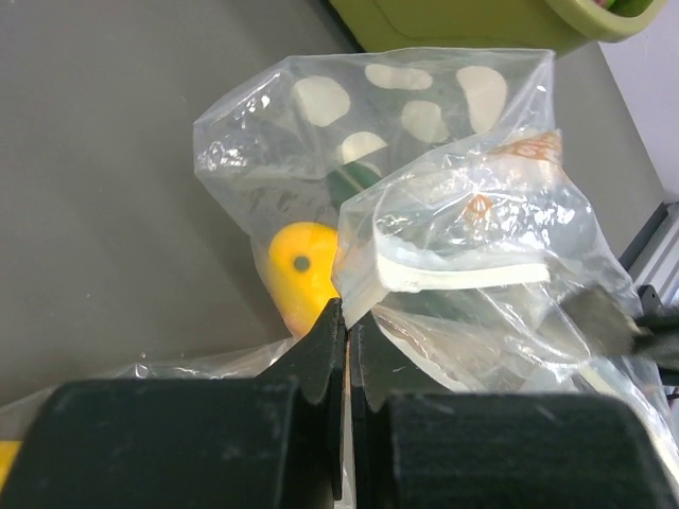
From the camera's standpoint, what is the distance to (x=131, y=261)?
0.791 feet

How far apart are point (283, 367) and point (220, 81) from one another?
0.254 meters

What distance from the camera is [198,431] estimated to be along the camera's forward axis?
0.032m

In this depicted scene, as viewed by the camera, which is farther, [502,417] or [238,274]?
[238,274]

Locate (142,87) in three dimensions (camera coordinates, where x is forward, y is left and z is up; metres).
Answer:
(0.257, 0.127, 0.105)

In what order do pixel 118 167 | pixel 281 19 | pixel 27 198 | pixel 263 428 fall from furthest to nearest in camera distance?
pixel 281 19 → pixel 118 167 → pixel 27 198 → pixel 263 428

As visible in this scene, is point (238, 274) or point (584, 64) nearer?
point (238, 274)

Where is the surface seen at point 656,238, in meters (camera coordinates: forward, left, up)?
(0.565, -0.429, 0.024)

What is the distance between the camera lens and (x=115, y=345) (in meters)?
0.231

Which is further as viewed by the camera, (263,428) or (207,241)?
(207,241)

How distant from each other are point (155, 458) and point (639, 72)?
0.738 meters

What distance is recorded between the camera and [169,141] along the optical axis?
26.1cm

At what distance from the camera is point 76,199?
23.2cm

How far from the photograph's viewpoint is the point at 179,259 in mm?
254

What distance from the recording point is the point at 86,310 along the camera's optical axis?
22.7 centimetres

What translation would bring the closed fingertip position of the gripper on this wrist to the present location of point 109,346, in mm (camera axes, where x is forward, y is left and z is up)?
(81, 132, -32)

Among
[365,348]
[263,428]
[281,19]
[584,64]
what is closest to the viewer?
[263,428]

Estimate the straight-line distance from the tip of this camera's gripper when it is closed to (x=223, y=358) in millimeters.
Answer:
140

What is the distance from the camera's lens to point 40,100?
9.03 inches

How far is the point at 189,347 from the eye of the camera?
0.820ft

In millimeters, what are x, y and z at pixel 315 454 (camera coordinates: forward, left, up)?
(53, 4, -26)

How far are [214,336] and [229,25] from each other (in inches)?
8.51

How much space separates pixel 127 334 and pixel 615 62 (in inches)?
26.75

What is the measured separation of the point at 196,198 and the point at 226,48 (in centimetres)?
11.2

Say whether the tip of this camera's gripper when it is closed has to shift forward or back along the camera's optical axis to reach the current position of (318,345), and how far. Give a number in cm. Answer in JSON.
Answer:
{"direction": "back", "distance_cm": 5.0}

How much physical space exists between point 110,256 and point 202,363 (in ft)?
0.268

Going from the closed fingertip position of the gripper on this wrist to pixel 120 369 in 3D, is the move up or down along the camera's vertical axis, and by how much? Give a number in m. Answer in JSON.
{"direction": "down", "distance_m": 0.045}
